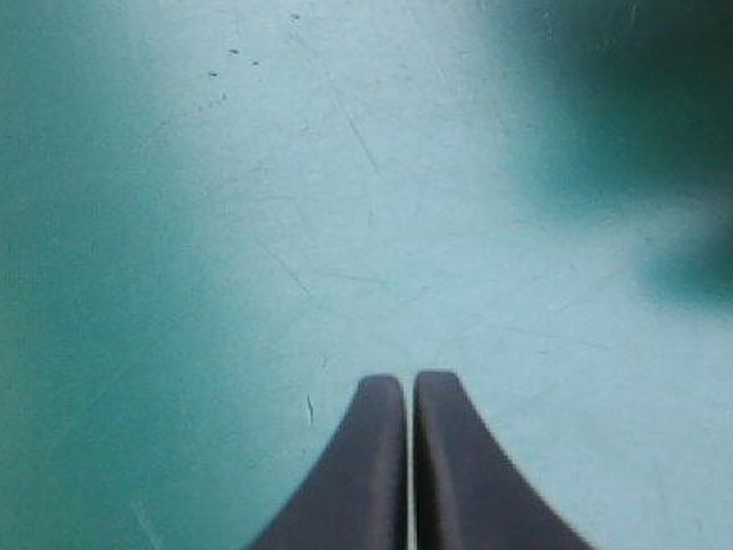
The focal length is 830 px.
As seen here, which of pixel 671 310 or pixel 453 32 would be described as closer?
pixel 671 310

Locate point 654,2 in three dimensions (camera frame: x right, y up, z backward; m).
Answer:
(0.118, 0.112, -0.332)

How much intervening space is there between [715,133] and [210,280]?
0.620 feet

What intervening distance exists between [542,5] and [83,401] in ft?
0.747

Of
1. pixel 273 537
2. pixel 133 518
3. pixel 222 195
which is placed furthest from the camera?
pixel 222 195

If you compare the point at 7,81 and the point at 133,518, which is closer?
the point at 133,518

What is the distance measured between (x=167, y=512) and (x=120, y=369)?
0.047 m

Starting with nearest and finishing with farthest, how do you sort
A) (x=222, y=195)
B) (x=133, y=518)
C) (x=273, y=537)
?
(x=273, y=537)
(x=133, y=518)
(x=222, y=195)

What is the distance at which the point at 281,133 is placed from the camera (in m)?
0.302

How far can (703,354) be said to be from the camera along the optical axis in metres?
0.261

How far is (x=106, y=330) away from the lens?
0.876 ft

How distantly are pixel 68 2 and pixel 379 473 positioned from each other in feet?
0.986

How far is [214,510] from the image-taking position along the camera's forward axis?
0.242m

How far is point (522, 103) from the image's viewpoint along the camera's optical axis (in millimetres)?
308

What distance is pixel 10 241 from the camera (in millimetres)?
282

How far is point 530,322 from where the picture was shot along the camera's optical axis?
0.875 ft

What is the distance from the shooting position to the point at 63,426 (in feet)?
0.831

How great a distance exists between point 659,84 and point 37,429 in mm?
247

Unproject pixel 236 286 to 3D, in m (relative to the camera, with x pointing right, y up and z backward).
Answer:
(-0.042, -0.004, -0.274)

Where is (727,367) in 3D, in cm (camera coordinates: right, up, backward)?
(11.2, -2.9, -25.9)

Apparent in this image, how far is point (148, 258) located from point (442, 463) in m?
0.205

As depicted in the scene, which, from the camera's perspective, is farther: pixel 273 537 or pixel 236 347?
pixel 236 347

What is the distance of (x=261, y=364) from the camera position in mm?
262
